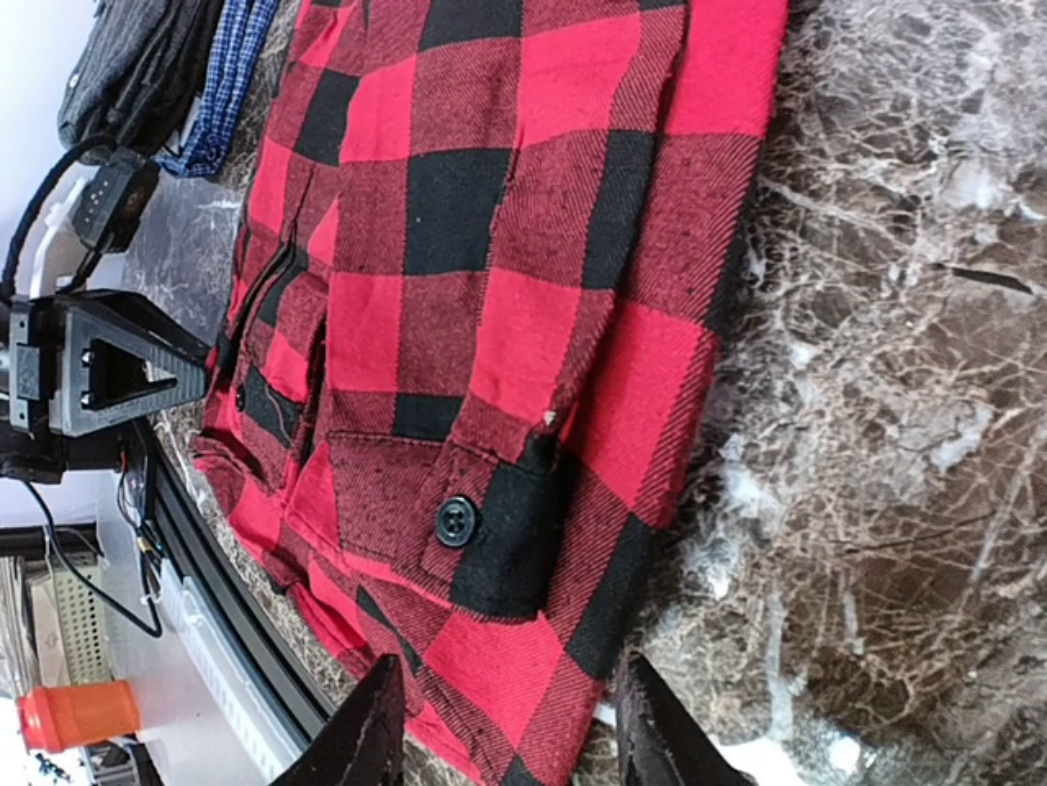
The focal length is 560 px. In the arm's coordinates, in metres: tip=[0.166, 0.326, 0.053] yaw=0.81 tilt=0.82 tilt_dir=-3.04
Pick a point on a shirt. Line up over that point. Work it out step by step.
Shirt: pixel (488, 246)
Where the gripper would land: (595, 632)
Error right in the image ≈ -0.032 m
Error up in the image ≈ 0.092 m
Image right, in the arm's axes = (cos(yaw), sin(yaw)) = (cos(0.81), sin(0.81)) = (0.689, 0.724)
Image up, in the arm's axes = (-sin(yaw), cos(yaw)) = (-0.724, 0.689)
Move = error right × image right + error up × image up = -0.032 × (0.689, 0.724) + 0.092 × (-0.724, 0.689) = (-0.089, 0.040) m
Target = tip + move = (0.166, 0.326) + (-0.089, 0.040) = (0.077, 0.366) m
Distance to move = √((-0.089)² + 0.040²) = 0.098 m
Lined up before the move (within 0.02 m)? 0.098 ≥ 0.02, so no
